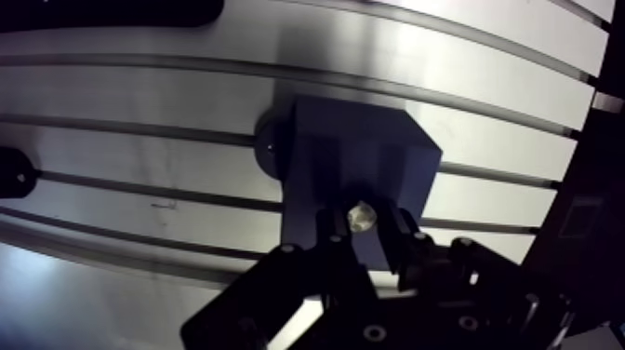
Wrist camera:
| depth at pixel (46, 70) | 21 cm |
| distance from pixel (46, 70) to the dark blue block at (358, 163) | 23 cm |
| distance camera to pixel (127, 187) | 26 cm |
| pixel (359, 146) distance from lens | 17 cm |
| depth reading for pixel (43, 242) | 28 cm |
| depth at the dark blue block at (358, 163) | 17 cm |
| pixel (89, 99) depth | 22 cm |
